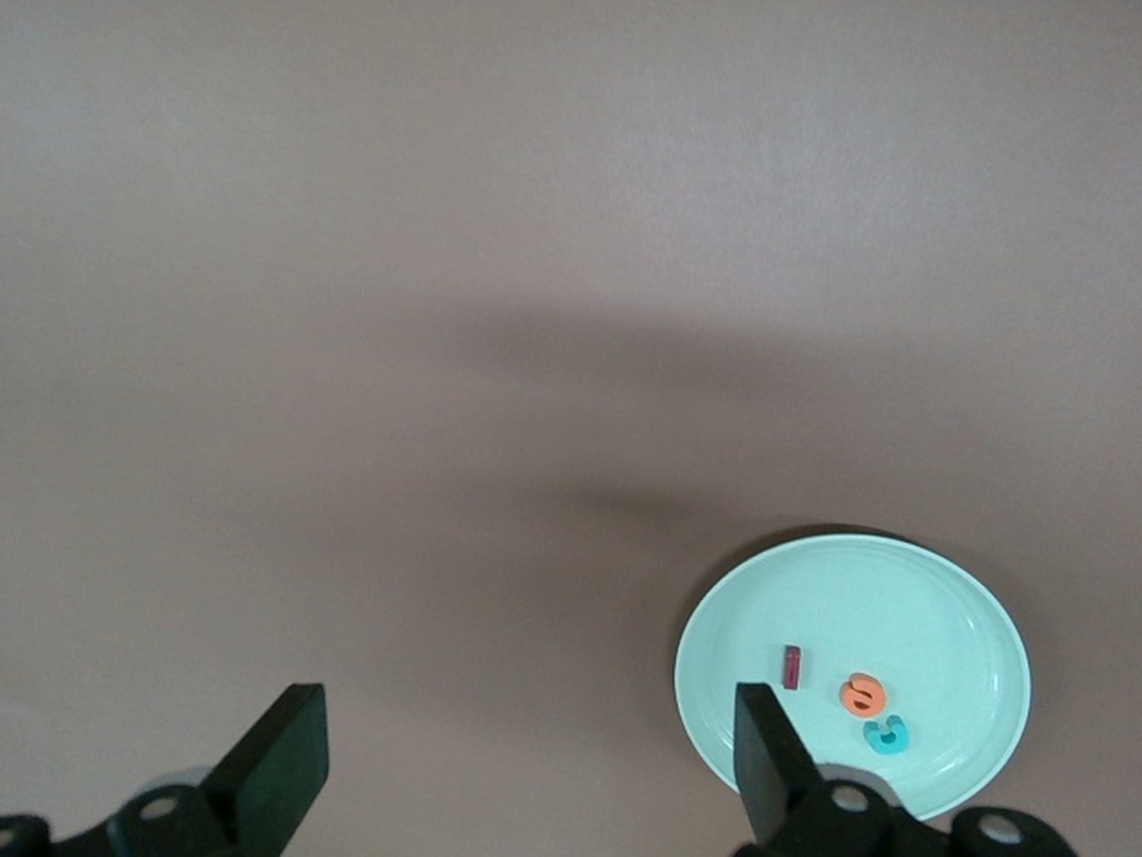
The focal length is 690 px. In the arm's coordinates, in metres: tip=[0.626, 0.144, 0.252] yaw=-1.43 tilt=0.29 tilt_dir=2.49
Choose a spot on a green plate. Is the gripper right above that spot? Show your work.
Green plate: at (928, 616)
Spot straight below the gripper: (650, 415)
Error right in the picture ≈ 0.165 m
Error up in the picture ≈ -0.115 m
Picture right, in the arm's axes = (cos(yaw), sin(yaw)) = (cos(-1.43), sin(-1.43)) = (0.140, -0.990)
Picture up, in the arm's axes = (-sin(yaw), cos(yaw)) = (0.990, 0.140)
Move = error right · picture right + error up · picture up = 0.165 · (0.140, -0.990) + (-0.115) · (0.990, 0.140) = (-0.091, -0.179) m
Goal = tip + move = (0.626, 0.144) + (-0.091, -0.179) = (0.535, -0.035) m
Length of the move = √((-0.091)² + (-0.179)²) = 0.201 m
Lined up (within 0.02 m)? 0.201 ≥ 0.02, so no
